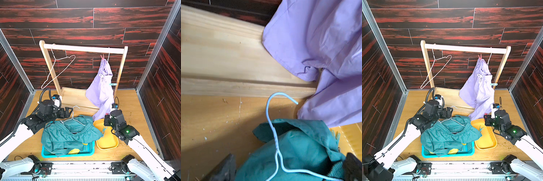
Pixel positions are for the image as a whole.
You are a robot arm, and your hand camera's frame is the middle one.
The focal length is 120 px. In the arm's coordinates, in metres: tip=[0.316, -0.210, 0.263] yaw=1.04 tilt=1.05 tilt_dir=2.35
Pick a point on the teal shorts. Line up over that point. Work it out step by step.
Teal shorts: pixel (306, 144)
Going straight down, the gripper lands at: (254, 162)
Offset right in the image ≈ 0.095 m
Offset up in the image ≈ 0.029 m
Image right, in the arm's axes = (cos(yaw), sin(yaw)) = (cos(1.04), sin(1.04)) = (0.506, 0.862)
Image up, in the arm's axes = (-sin(yaw), cos(yaw)) = (-0.862, 0.506)
Move = offset right * image right + offset up * image up = 0.095 * (0.506, 0.862) + 0.029 * (-0.862, 0.506) = (0.023, 0.097) m
New position = tip + move = (0.316, -0.210) + (0.023, 0.097) = (0.339, -0.113) m
Length of the move = sqrt(0.023^2 + 0.097^2) = 0.100 m
Lined up to begin with (within 0.02 m)? 0.100 >= 0.02, so no
